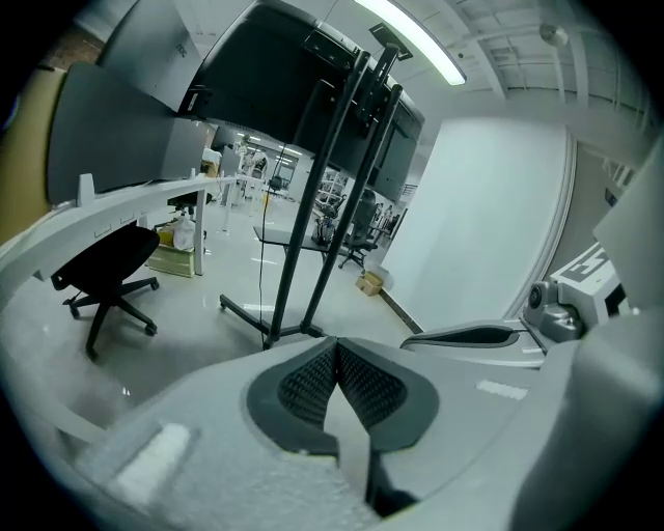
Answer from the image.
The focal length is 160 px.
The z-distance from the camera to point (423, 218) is 60.2 in.
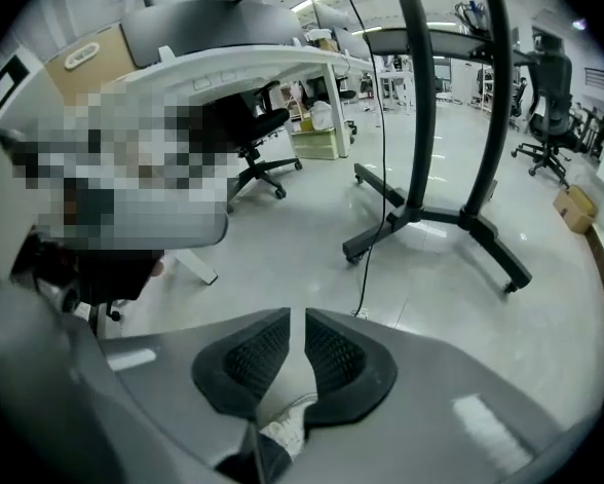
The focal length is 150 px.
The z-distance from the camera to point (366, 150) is 42.6 in.
